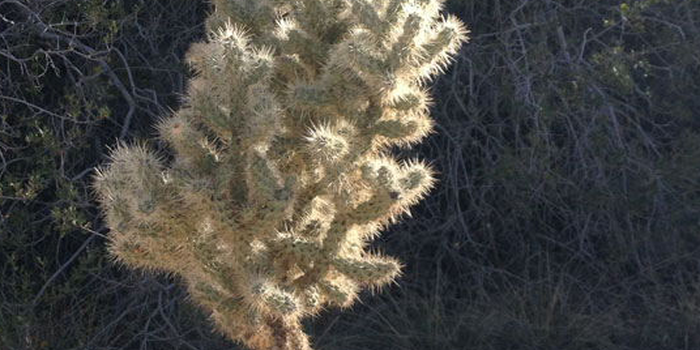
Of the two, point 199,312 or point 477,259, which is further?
point 477,259

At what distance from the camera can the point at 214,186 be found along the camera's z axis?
10.4ft

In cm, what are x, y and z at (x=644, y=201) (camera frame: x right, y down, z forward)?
(175, 16, 668)

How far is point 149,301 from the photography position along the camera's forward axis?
6.05 metres

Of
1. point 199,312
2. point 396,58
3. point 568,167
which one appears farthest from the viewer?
point 568,167

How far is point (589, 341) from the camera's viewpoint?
662 centimetres

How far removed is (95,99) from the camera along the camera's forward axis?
5.97 m

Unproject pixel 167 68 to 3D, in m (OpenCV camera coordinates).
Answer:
(-1.05, -0.62, 6.29)

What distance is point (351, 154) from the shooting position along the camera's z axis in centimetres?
321

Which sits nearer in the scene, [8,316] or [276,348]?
[276,348]

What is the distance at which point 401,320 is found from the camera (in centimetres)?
672

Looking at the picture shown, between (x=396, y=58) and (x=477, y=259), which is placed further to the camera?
(x=477, y=259)

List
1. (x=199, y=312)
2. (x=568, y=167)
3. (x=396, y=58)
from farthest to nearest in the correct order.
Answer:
(x=568, y=167) > (x=199, y=312) > (x=396, y=58)

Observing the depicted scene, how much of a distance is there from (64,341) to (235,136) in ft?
10.6

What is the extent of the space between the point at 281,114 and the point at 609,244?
13.9 ft

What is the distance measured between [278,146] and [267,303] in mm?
506

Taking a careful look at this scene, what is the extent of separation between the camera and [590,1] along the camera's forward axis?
23.8 ft

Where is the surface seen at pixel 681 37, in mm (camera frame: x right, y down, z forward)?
(2073, -867, 7030)

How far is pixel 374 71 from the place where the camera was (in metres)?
3.15

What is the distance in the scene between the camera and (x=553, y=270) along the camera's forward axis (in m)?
7.09

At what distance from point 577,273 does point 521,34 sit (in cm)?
157

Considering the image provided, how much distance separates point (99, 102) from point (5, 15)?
2.57 ft

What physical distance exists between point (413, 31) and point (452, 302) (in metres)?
3.97
